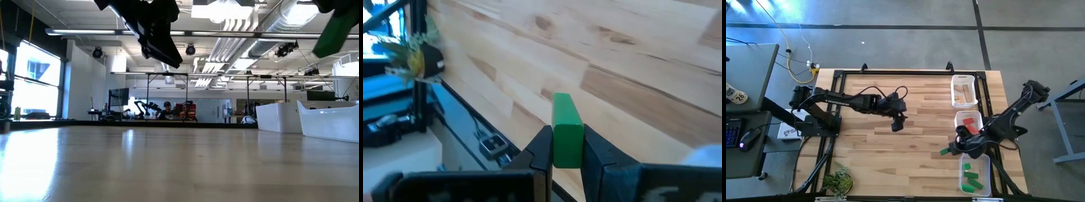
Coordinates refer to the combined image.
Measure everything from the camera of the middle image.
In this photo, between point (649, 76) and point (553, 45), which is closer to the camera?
point (649, 76)

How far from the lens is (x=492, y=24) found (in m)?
0.364

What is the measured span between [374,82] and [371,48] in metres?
2.620

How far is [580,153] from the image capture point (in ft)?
0.282

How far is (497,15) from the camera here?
0.351m

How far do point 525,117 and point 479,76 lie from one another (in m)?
0.162

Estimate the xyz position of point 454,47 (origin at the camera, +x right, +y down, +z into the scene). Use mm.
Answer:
(-238, -140, 470)

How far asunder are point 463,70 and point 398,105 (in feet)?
8.166

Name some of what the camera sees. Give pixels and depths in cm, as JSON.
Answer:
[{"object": "green block", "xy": [567, 130], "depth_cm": 8.8}]

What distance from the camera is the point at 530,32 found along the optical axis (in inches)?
12.24

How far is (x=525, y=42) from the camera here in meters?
0.322

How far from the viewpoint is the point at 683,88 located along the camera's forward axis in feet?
0.645

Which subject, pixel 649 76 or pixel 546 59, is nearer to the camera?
pixel 649 76

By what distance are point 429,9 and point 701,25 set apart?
0.621m

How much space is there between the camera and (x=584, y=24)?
9.84 inches

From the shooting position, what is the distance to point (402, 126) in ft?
2.086

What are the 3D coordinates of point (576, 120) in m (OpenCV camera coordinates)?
(0.015, 0.009, 0.093)

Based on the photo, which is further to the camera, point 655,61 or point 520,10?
point 520,10
